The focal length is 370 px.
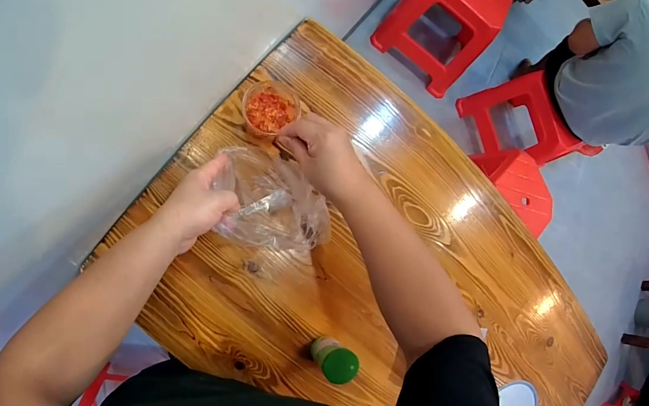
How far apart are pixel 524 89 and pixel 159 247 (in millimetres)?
1378

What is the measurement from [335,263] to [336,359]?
15.1cm

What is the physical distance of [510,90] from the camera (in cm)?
133.6

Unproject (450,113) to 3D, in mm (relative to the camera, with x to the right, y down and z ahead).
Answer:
(578, -389, 1550)

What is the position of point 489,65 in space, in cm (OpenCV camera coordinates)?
(88.2, -67.8, 167.0)

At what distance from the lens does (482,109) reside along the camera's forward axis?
143.0cm

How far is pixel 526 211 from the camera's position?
110.5cm

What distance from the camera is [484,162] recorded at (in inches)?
54.26

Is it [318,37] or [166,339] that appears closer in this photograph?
[166,339]

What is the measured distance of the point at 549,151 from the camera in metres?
1.182

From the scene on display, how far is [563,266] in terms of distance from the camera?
182.5 cm

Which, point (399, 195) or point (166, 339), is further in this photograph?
point (399, 195)

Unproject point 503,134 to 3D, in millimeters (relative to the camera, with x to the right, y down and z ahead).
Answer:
(886, -318, 1621)

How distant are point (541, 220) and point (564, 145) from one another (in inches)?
11.31

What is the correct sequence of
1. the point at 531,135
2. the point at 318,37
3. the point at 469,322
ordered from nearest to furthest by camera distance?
the point at 469,322 < the point at 318,37 < the point at 531,135

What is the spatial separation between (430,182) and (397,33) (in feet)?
3.270

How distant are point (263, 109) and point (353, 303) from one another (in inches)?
12.74

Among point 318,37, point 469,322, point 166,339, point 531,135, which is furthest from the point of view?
point 531,135

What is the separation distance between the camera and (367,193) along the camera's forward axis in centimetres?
41.7

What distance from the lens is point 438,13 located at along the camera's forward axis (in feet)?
5.101

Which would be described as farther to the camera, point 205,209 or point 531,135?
point 531,135

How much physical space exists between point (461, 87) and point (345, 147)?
4.457 ft

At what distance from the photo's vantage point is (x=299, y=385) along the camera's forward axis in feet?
1.725
